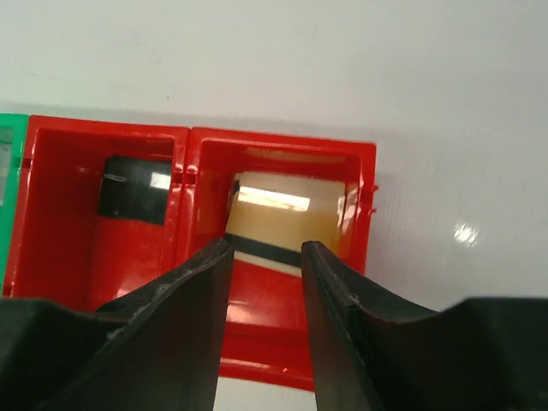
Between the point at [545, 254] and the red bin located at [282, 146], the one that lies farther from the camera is the point at [545, 254].
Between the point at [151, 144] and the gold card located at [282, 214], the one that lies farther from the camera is the gold card located at [282, 214].
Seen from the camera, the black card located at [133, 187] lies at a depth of 29.6 cm.
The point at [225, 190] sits 27.7 cm from the camera.
